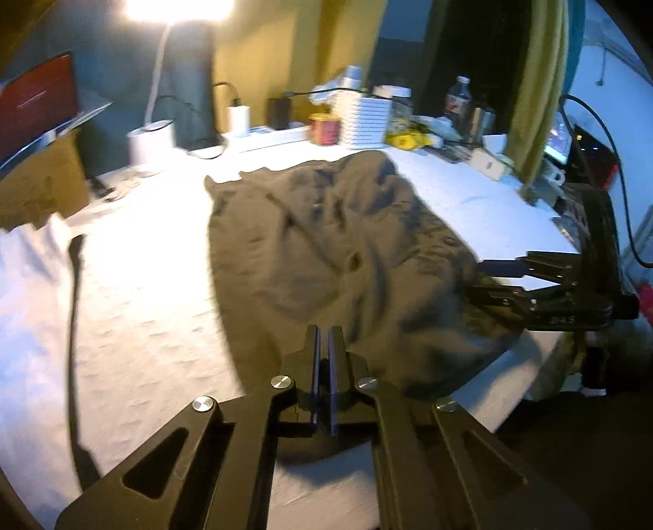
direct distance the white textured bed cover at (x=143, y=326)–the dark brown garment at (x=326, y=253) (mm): 176
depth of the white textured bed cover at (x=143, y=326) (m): 0.16
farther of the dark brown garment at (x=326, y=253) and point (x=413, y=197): point (x=413, y=197)
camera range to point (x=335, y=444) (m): 0.12
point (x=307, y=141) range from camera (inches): 18
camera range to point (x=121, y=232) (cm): 23
